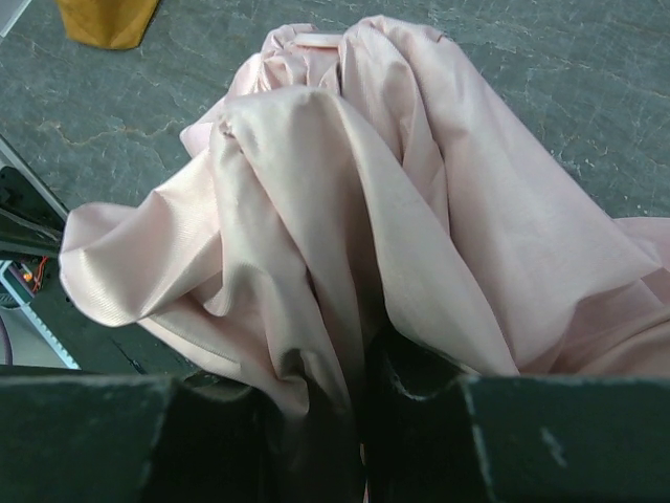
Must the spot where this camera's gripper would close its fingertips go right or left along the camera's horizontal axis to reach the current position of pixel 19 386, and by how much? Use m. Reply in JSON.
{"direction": "left", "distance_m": 0.024}

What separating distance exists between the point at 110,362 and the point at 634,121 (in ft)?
1.970

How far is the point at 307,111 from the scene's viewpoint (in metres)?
0.073

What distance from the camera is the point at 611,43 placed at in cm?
38.2

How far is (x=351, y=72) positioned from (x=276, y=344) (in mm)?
58

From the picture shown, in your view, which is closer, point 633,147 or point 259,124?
point 259,124

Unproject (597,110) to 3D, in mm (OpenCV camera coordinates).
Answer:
(248, -134, 382)

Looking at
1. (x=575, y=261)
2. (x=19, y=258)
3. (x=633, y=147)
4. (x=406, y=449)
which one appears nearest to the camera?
(x=406, y=449)

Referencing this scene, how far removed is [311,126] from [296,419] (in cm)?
5.2

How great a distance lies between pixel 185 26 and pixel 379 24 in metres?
0.482

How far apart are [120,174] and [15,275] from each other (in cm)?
19.1

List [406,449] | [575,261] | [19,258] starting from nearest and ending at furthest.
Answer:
[406,449] < [575,261] < [19,258]

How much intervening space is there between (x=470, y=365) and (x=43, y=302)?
0.571 metres

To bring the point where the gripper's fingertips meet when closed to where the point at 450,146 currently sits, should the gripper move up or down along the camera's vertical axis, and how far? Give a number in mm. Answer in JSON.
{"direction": "up", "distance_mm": 41}

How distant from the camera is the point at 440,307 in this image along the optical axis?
0.073 meters

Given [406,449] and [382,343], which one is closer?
[406,449]

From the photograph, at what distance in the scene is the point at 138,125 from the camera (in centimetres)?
48.8

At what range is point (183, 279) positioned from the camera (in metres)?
0.074

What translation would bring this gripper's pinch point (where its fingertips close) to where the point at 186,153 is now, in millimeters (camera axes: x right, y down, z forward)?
(-167, -132, 322)

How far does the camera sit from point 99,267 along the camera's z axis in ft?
0.239

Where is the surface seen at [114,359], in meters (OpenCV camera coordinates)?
(-0.254, 0.124, 0.473)

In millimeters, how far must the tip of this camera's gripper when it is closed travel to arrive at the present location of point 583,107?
369

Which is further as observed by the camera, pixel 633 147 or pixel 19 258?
pixel 19 258

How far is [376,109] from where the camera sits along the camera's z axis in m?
0.086

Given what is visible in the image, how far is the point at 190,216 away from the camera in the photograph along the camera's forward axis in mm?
81

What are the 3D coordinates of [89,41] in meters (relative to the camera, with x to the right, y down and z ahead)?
(-0.295, -0.256, 0.491)

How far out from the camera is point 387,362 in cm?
8.1
